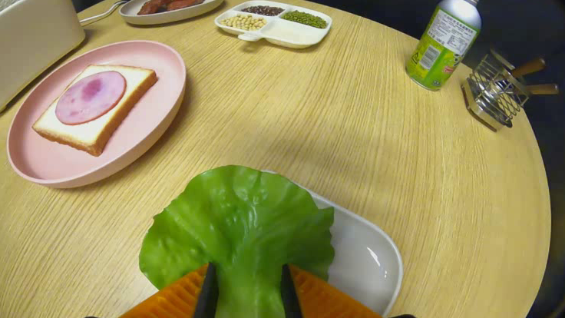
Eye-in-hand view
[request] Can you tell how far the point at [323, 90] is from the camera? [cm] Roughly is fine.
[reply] 25 cm.
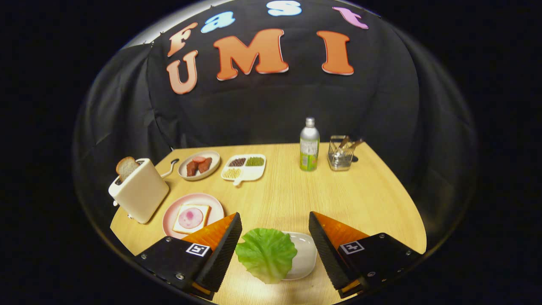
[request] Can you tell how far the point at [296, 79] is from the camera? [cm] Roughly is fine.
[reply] 55 cm.
